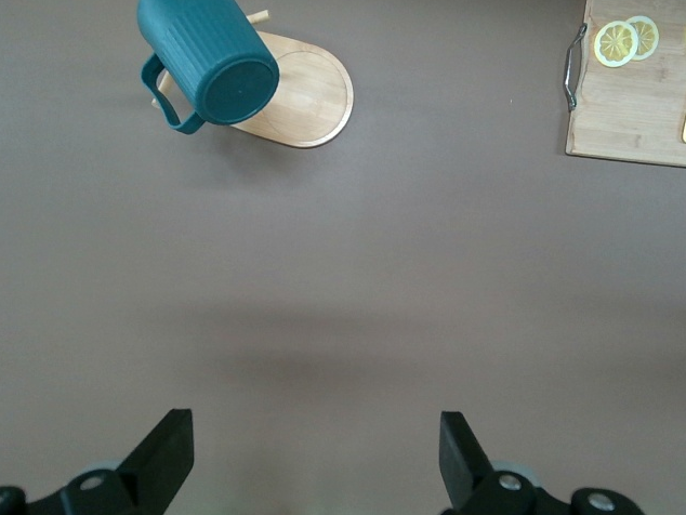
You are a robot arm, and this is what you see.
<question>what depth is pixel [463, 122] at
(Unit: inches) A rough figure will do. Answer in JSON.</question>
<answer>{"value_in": 24}</answer>
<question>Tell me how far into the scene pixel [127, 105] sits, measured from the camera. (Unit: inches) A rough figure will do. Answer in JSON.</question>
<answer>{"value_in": 23}</answer>
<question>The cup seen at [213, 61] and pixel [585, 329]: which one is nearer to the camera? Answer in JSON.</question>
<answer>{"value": "cup seen at [213, 61]"}</answer>
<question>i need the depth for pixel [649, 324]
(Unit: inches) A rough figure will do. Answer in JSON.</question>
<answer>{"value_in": 26}</answer>
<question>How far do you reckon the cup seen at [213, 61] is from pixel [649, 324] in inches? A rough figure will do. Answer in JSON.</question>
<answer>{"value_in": 28}</answer>
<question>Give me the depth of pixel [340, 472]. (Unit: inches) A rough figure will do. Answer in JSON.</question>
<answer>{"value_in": 26}</answer>
